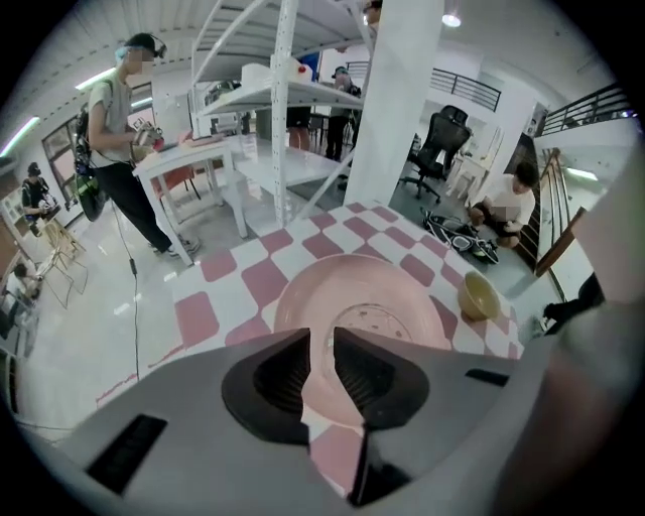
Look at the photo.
nearer item, pixel (379, 298) vs pixel (324, 166): pixel (379, 298)
pixel (446, 212) depth estimate (cm): 159.0
distance camera to pixel (245, 199) (cm): 133.2
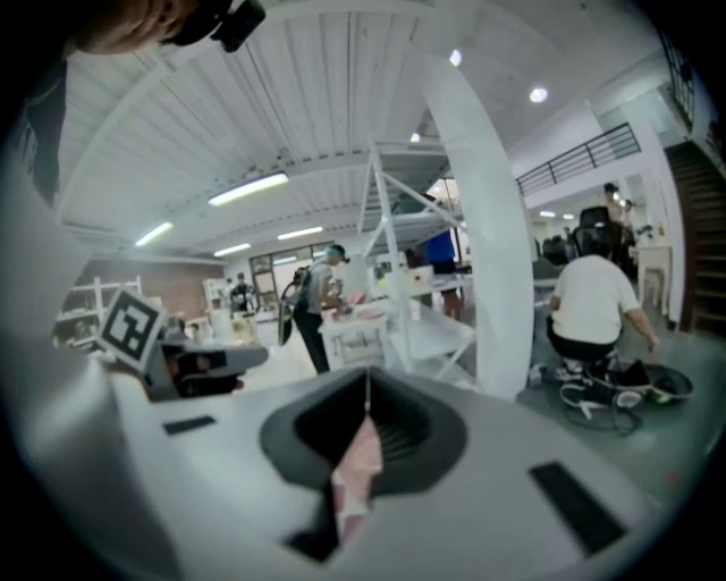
nearer item, pixel (220, 318) vs pixel (435, 359): pixel (435, 359)
pixel (507, 377) depth estimate (cm): 71.1
distance camera to pixel (280, 351) (cm): 284.0
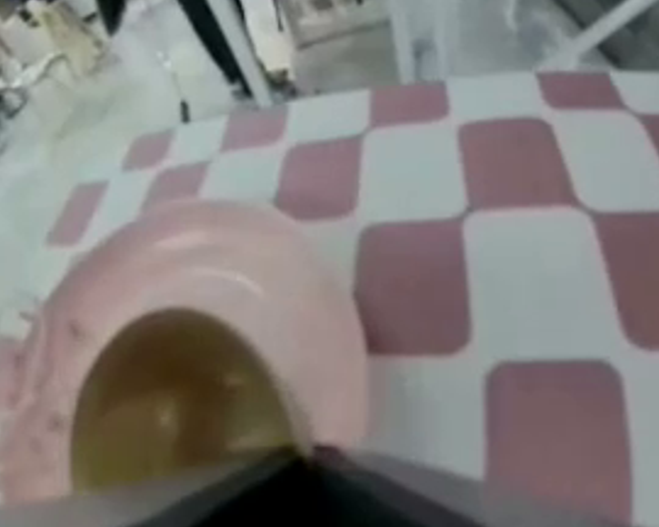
nearer item, pixel (328, 64) vs pixel (323, 386): pixel (323, 386)
pixel (450, 140) depth estimate (cm): 24.6
distance camera to pixel (25, 323) (cm): 27.3
